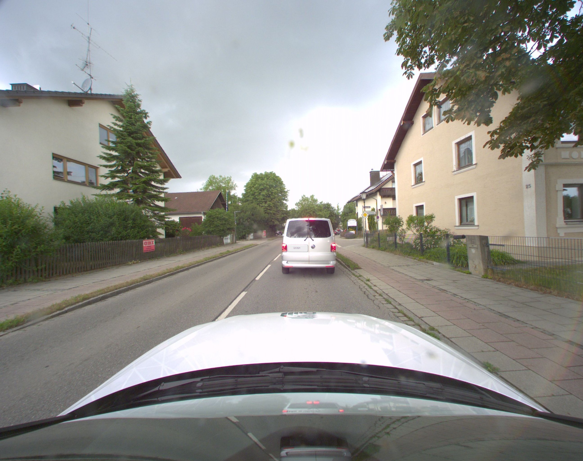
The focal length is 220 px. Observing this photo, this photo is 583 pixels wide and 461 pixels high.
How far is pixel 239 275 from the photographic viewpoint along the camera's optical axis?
7.44m

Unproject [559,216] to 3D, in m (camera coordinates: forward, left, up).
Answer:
(7.75, -9.38, 0.46)

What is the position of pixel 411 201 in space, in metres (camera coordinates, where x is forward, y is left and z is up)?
(15.18, -8.08, 1.91)

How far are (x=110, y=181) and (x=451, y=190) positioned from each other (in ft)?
67.8

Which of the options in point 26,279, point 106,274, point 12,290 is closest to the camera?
point 12,290

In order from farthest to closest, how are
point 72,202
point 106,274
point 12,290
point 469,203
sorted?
point 469,203, point 72,202, point 106,274, point 12,290

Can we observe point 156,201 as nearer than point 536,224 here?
No

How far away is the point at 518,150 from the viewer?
3960 millimetres

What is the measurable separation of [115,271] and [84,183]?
28.2 ft

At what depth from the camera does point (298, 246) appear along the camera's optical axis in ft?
23.3

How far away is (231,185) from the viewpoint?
144 ft

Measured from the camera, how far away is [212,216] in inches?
823

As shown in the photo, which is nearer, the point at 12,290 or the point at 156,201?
the point at 12,290

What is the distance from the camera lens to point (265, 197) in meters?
45.9

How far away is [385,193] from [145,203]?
30956 millimetres

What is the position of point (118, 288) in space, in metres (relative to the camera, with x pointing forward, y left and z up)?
(5.64, 4.57, -1.52)

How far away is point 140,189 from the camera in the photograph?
38.8 feet

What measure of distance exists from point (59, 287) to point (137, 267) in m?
3.28

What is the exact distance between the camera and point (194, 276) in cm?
756

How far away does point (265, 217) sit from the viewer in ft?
141

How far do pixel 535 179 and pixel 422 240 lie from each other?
411cm

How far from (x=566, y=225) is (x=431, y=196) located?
19.1ft

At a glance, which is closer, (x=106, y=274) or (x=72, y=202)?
(x=106, y=274)
